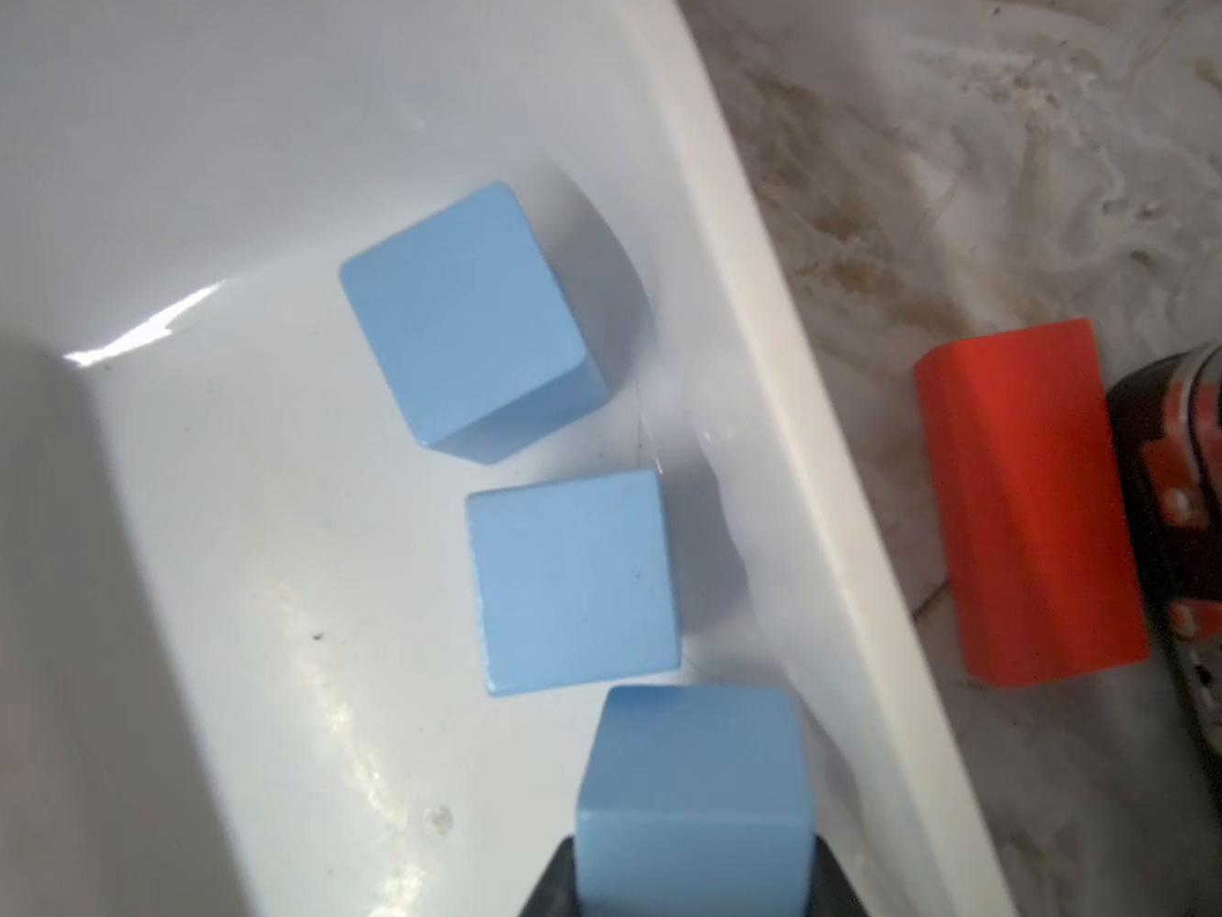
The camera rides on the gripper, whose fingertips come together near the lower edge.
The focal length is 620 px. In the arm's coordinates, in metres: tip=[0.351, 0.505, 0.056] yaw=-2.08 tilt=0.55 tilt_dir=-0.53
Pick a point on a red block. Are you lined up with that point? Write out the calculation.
Red block: at (1029, 498)
Spot straight below the gripper: (697, 869)
Offset right in the image ≈ 0.061 m
Offset up in the image ≈ 0.055 m
Image right, in the arm's axes = (cos(yaw), sin(yaw)) = (cos(-2.08), sin(-2.08)) = (-0.487, -0.873)
Image up, in the arm's axes = (-sin(yaw), cos(yaw)) = (0.873, -0.487)
Move = offset right × image right + offset up × image up = 0.061 × (-0.487, -0.873) + 0.055 × (0.873, -0.487) = (0.018, -0.080) m
Goal = tip + move = (0.351, 0.505) + (0.018, -0.080) = (0.369, 0.425) m
Length of the move = √(0.018² + (-0.080)²) = 0.082 m
Lined up (within 0.02 m)? 0.082 ≥ 0.02, so no
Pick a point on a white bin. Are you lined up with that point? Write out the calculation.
White bin: at (193, 809)
Spot straight below the gripper: (697, 869)
Offset right in the image ≈ -0.098 m
Offset up in the image ≈ -0.001 m
Image right, in the arm's axes = (cos(yaw), sin(yaw)) = (cos(-2.08), sin(-2.08)) = (-0.487, -0.873)
Image up, in the arm's axes = (-sin(yaw), cos(yaw)) = (0.873, -0.487)
Move = offset right × image right + offset up × image up = -0.098 × (-0.487, -0.873) + (-0.001) × (0.873, -0.487) = (0.047, 0.086) m
Goal = tip + move = (0.351, 0.505) + (0.047, 0.086) = (0.398, 0.591) m
Length of the move = √(0.047² + 0.086²) = 0.098 m
Lined up (within 0.02 m)? 0.098 ≥ 0.02, so no
